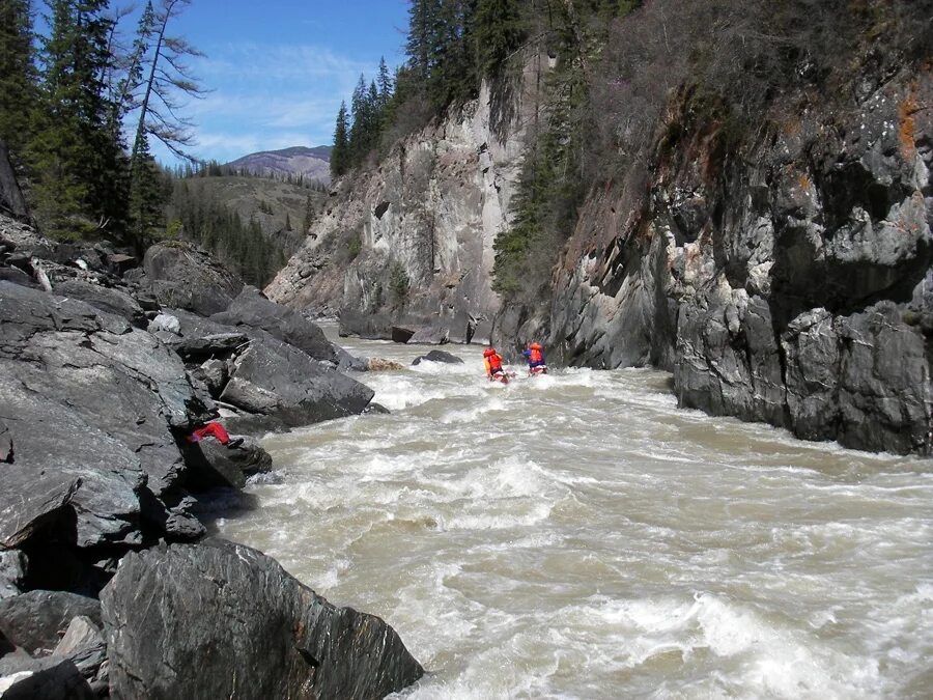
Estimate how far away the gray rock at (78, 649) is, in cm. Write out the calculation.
Opposite edges: (86, 616), (60, 657)
Real size ≈ 25.8 cm
Size in the image = sqrt((86 - 60)^2 + (657 - 616)^2) = 49 px
Focal length ≈ 710 px
Distance from the camera = focal length * real size / size in the image = 710 * 25.8 / 49 = 373.8 cm
